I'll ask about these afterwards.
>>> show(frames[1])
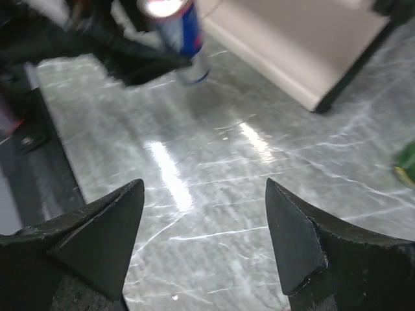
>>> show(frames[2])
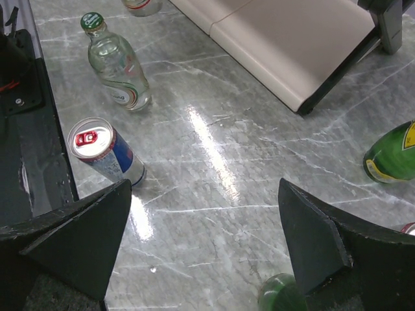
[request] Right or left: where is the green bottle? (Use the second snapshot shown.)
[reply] right
